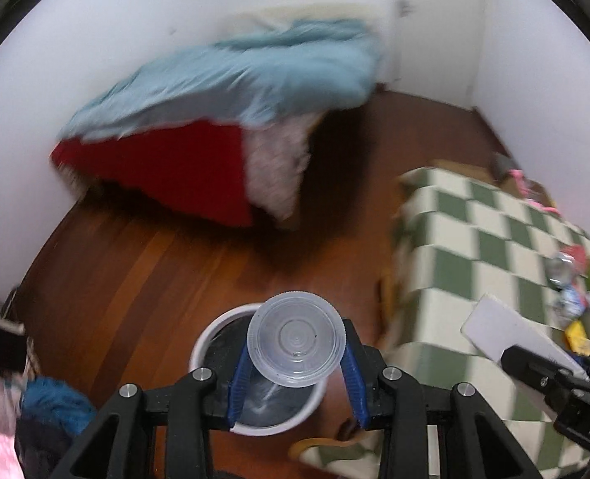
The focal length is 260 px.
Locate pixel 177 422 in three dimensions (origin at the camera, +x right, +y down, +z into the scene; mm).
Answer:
(-33, 49, 51)

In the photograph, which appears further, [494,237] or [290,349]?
[494,237]

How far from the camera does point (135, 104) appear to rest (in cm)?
66.7

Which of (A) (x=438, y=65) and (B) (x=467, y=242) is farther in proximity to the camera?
(A) (x=438, y=65)

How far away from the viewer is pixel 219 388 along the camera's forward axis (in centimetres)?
7.1

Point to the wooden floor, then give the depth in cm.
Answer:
[137,269], 91.1 cm

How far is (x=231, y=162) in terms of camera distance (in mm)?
711

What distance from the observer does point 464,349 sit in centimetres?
23.7

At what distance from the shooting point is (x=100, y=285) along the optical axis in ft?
2.858

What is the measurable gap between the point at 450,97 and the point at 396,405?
9.358 feet

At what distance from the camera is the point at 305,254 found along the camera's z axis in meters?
0.892

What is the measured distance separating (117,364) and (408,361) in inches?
35.68

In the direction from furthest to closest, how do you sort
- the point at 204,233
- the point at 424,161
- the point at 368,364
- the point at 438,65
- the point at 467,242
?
the point at 438,65, the point at 424,161, the point at 204,233, the point at 467,242, the point at 368,364

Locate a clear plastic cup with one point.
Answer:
[296, 345]

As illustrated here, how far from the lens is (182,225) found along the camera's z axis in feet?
3.427

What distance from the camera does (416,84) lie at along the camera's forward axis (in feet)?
6.513

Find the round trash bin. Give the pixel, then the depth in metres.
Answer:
(211, 343), 0.454 metres

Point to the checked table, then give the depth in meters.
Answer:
[480,244], 0.335 meters

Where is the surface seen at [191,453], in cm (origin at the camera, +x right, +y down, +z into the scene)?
(-2.5, 5.1, 4.1)

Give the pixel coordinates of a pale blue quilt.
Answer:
(232, 79)

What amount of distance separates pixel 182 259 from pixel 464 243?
0.918 m

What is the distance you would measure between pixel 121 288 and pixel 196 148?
0.642 metres
